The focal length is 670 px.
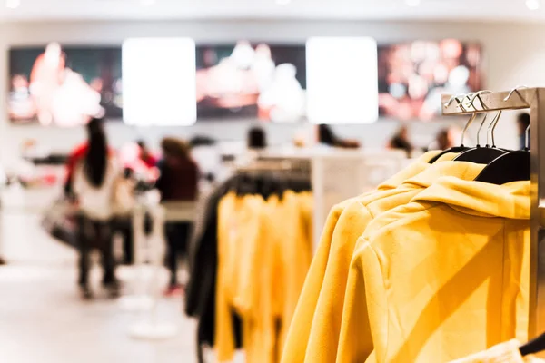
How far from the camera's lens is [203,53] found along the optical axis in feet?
28.8

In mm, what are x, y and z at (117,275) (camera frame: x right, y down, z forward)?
(-1649, 1001, 7160)

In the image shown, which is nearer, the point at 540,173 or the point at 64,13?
the point at 540,173

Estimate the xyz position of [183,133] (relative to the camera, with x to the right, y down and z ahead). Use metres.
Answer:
(-1.17, -0.63, 8.81)

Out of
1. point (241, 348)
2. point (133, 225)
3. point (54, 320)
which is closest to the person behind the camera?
point (241, 348)

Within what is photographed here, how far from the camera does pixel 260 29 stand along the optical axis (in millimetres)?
9008

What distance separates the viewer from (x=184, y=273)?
7.23 m

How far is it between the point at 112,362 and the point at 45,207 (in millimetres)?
3948

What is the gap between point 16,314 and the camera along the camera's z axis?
5320 millimetres

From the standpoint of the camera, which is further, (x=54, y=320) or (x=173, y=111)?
(x=173, y=111)

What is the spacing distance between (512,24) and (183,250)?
5978 millimetres

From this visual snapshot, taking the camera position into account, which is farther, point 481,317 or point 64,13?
point 64,13

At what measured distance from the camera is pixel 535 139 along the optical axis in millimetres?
922

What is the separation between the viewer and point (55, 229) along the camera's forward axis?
603 cm

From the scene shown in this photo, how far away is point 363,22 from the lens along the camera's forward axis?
9164 millimetres

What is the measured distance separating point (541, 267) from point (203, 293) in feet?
7.02

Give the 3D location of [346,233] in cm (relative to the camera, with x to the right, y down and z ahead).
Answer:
(12, 9, 112)

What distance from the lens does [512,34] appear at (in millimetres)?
9492

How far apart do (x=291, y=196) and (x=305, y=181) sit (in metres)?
0.21

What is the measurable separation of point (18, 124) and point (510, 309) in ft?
28.1

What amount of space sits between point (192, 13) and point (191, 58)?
58 cm

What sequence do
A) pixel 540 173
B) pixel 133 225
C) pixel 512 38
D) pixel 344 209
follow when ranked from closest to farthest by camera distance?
pixel 540 173
pixel 344 209
pixel 133 225
pixel 512 38

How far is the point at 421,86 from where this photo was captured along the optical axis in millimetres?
8977
